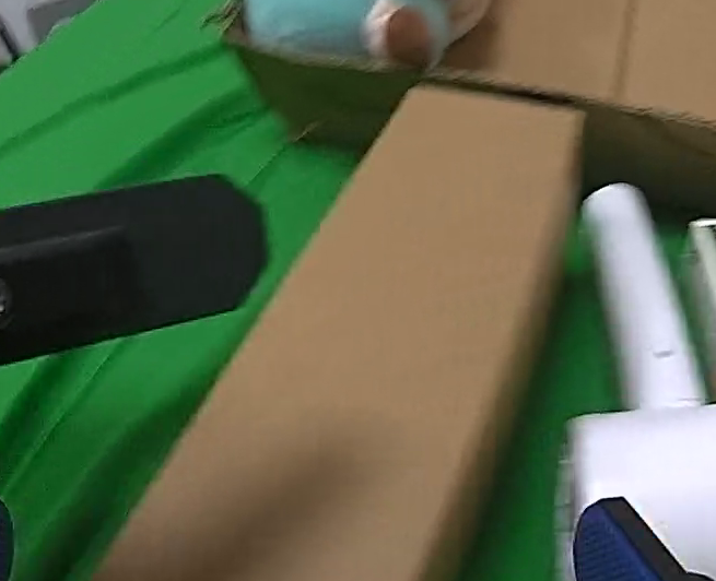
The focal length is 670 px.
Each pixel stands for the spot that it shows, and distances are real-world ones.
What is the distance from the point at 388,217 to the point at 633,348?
88 mm

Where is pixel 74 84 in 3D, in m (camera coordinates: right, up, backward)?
(-0.205, 0.153, -0.444)

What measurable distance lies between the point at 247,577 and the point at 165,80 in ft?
1.18

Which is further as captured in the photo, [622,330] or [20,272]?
[622,330]

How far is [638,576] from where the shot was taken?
0.09m

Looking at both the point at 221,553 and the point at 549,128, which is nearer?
the point at 221,553

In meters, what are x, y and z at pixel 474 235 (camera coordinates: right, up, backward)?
(0.034, 0.016, -0.191)

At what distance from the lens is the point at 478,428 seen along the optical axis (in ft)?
0.50

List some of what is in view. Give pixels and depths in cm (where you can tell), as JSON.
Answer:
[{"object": "long box", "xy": [341, 439], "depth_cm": 15.6}, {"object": "white hair dryer", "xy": [669, 417]}]

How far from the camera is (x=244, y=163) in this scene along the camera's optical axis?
0.33m

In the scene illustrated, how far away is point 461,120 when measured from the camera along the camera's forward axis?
8.80 inches

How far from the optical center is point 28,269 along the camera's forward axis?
0.10 meters

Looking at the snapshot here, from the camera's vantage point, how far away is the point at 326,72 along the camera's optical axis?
0.904 feet

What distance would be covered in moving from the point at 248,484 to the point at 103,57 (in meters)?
0.42

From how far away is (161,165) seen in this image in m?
0.35

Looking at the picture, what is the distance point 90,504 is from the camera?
0.22 m

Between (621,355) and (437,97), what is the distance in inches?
4.35
